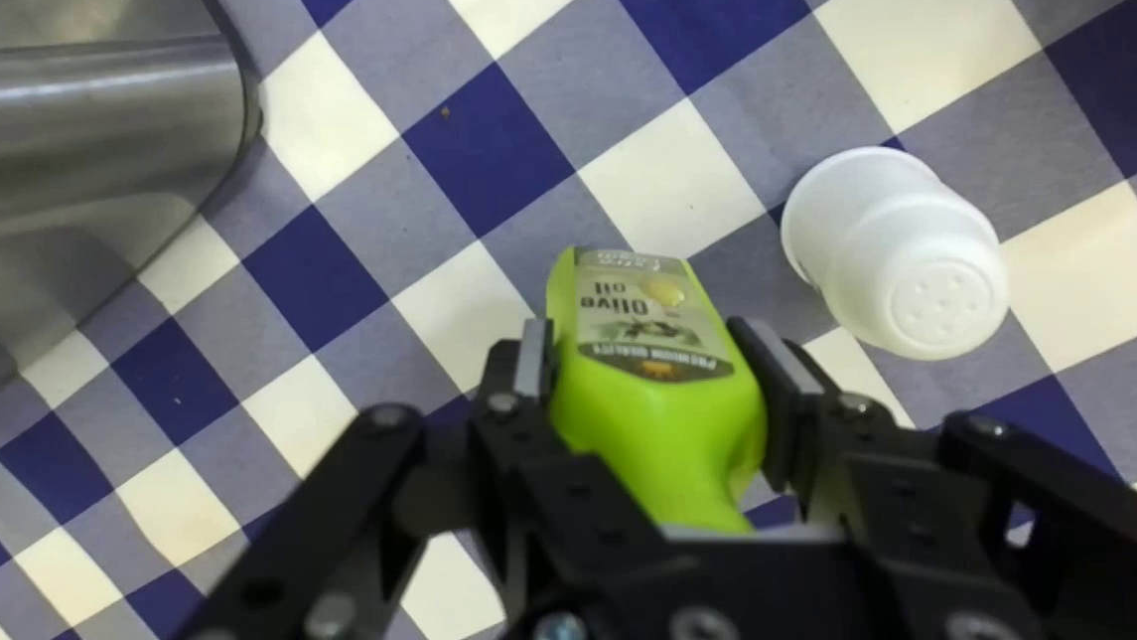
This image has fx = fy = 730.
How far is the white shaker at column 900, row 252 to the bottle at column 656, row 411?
approx. 6.9 cm
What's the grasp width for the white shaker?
approx. 3.9 cm
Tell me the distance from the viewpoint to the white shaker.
approx. 15.8 cm
